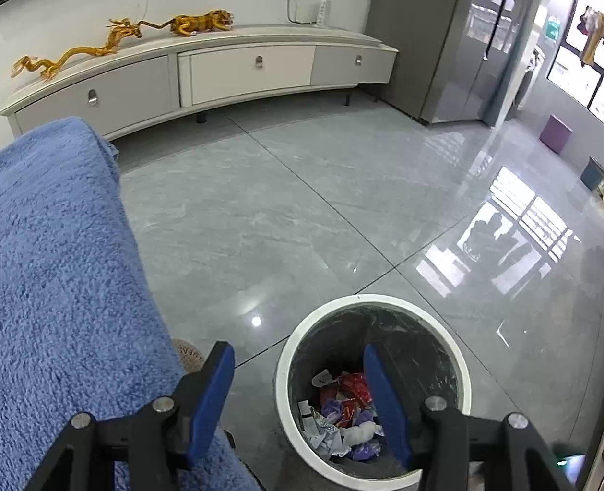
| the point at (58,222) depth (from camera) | 13.4 centimeters |
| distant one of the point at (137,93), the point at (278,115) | the point at (278,115) |
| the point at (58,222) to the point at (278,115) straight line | 128.0 centimeters |
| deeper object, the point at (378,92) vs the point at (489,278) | the point at (378,92) |
